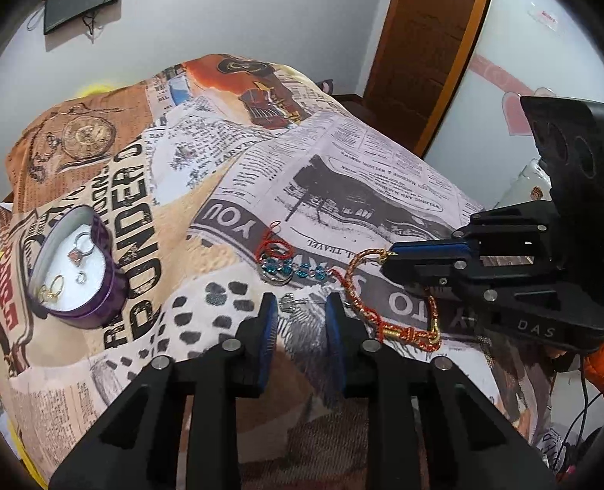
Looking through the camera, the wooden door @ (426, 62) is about 46.3 inches away.
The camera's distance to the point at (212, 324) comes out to 4.4 inches.
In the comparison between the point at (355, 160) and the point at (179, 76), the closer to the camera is the point at (355, 160).
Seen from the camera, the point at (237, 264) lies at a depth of 5.3 inches.
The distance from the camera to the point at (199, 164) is 8.6 inches.
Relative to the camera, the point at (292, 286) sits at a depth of 5.3 inches.
